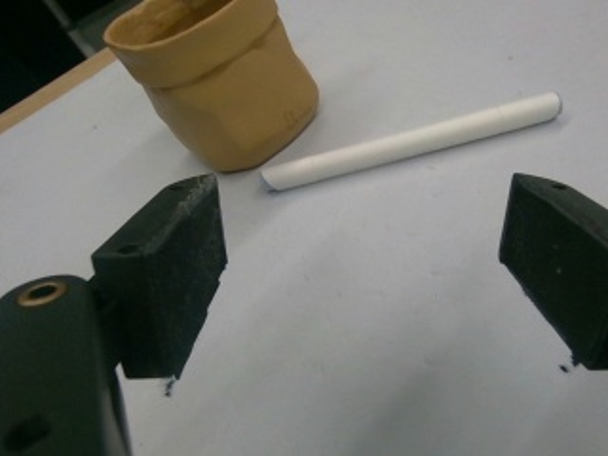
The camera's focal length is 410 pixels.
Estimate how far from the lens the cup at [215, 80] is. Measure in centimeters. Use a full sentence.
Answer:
In this image, the depth of the cup at [215, 80] is roughly 18.5 centimetres.
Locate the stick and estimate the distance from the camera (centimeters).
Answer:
[413, 141], 18.8 centimetres
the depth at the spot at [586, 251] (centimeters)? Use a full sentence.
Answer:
The depth of the spot at [586, 251] is 7.5 centimetres.
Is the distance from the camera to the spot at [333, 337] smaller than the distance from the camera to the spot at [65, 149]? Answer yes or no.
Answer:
Yes.
